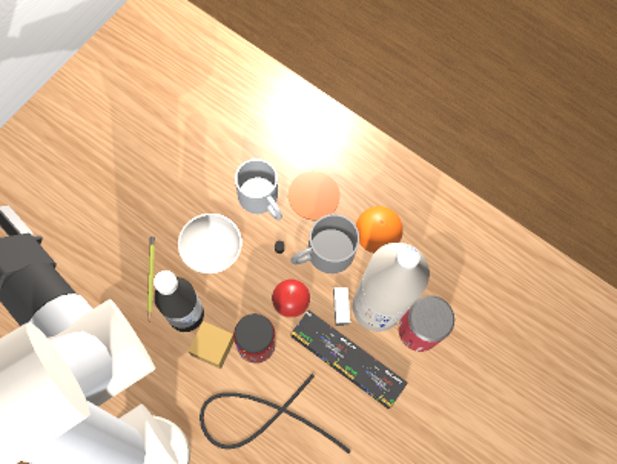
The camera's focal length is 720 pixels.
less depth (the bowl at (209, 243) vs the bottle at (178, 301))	bottle
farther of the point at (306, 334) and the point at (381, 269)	point at (306, 334)
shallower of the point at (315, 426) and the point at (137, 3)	point at (315, 426)
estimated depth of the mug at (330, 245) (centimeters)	125.4
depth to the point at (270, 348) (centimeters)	110.9
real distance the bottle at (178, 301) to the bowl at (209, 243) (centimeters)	21.6
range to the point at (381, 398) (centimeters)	114.5
